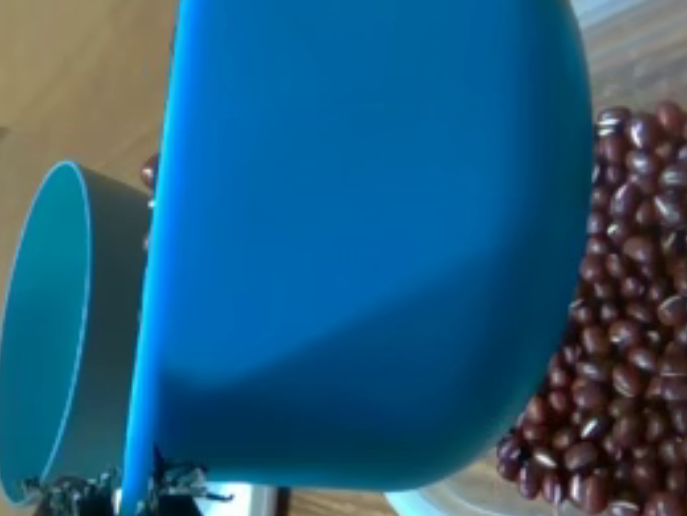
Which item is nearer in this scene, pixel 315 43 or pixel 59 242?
pixel 315 43

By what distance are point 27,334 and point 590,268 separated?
0.340 m

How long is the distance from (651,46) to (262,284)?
0.133 m

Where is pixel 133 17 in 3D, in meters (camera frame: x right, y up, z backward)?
(-0.180, 0.208, -0.715)

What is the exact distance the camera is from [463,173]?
0.317 feet

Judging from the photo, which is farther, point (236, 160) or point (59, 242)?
point (59, 242)

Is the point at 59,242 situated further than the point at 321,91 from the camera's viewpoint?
Yes

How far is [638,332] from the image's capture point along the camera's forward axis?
214mm

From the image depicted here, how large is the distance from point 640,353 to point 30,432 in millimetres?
330

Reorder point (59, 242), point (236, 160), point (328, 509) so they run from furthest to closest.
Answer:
1. point (59, 242)
2. point (328, 509)
3. point (236, 160)

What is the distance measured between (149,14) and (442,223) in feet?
2.089

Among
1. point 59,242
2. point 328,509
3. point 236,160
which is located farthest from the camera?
point 59,242

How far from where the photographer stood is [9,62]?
94.9cm

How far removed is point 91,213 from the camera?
34.9 centimetres

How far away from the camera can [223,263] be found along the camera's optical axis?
3.51 inches

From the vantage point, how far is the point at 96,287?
0.334m

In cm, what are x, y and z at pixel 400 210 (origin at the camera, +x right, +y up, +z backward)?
(0.6, 0.5, -9.5)

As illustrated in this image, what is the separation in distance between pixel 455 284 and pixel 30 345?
41.5 cm

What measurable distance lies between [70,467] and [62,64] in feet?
2.275

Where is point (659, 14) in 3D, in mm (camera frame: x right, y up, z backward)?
(59, 47, -181)

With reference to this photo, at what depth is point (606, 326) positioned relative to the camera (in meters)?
0.218

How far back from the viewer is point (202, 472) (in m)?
0.092

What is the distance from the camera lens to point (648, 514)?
0.201m
